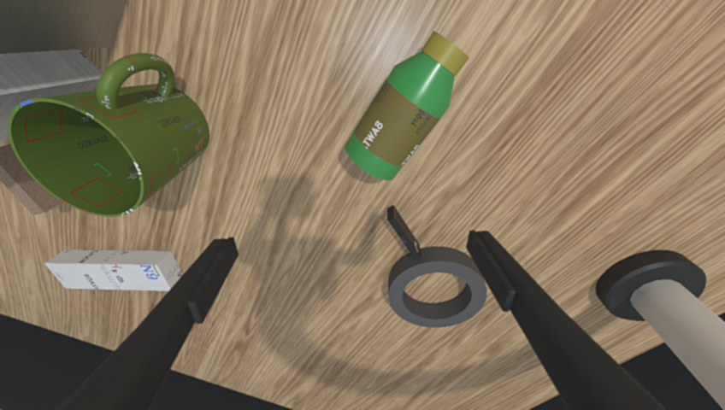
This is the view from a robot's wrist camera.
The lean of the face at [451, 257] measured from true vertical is 0°.
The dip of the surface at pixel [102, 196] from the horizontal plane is 87°.
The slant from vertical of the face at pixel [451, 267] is 90°.
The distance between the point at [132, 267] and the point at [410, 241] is 31.8 cm.
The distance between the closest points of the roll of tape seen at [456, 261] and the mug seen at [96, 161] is 22.6 cm.
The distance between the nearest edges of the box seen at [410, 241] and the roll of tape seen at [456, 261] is 0.6 cm.
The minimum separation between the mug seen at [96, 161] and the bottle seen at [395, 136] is 12.6 cm.
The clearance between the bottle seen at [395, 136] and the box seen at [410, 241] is 4.4 cm.
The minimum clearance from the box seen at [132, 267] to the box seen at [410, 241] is 26.8 cm.
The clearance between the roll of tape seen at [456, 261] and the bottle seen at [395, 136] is 10.5 cm.
